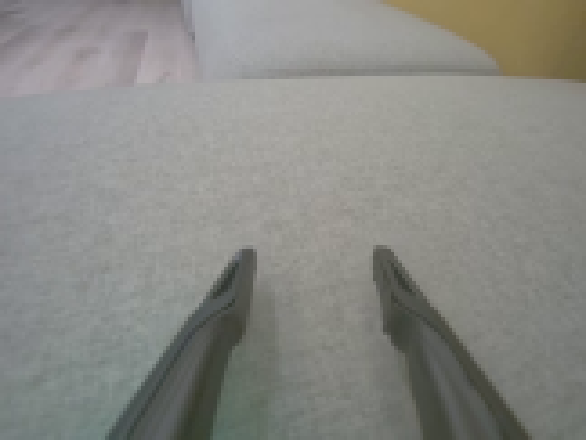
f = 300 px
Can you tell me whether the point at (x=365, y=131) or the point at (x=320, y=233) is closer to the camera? Closer: the point at (x=320, y=233)
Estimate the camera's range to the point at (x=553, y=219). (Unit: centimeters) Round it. It's 14 centimeters away.
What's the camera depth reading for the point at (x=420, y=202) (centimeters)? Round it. It's 14 centimeters away.
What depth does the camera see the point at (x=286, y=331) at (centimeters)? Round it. I'd say 10 centimeters.
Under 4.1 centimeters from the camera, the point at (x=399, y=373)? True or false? false
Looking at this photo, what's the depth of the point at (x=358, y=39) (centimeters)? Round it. It's about 51 centimeters away.
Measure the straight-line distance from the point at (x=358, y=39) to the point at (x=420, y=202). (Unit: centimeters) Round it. Roughly 48 centimeters.
